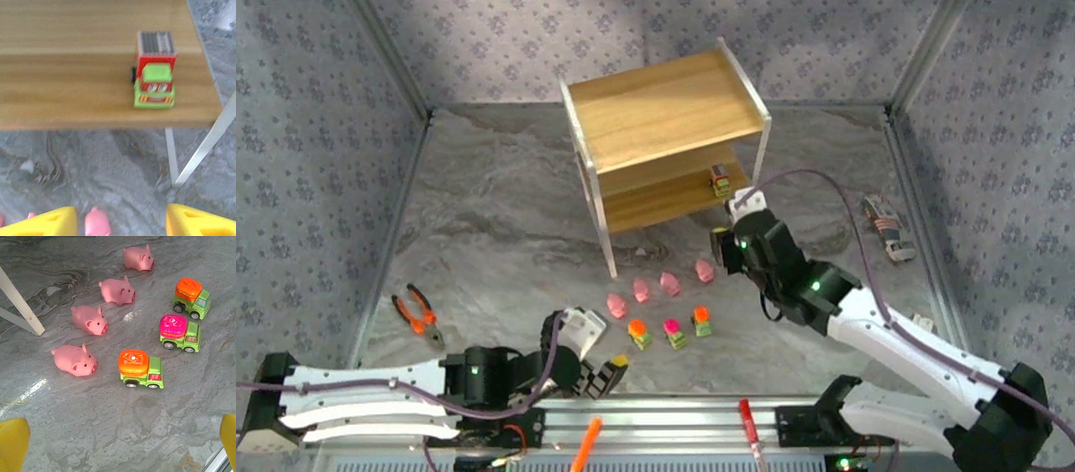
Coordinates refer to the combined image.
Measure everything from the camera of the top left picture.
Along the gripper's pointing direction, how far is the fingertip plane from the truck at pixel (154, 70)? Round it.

Roughly 9cm.

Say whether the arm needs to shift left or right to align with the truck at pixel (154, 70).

Right.

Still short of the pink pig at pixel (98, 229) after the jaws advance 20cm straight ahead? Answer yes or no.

No.

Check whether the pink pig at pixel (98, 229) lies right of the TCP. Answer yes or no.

No.

